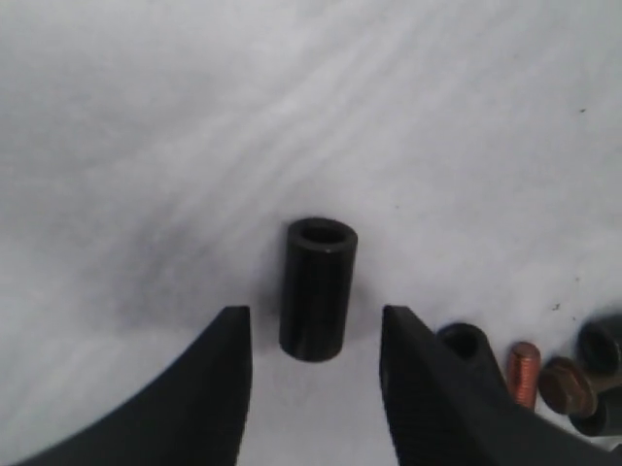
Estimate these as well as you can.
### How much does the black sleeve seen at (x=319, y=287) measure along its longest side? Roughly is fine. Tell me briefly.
Looks like 36 mm.

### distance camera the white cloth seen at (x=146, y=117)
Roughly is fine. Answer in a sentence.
It's 103 mm away.

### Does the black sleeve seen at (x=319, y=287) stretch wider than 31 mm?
no

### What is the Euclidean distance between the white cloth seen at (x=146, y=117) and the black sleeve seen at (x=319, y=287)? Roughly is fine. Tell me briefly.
About 54 mm.

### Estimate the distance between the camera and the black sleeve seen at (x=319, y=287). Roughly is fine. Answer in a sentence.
It's about 113 mm away.

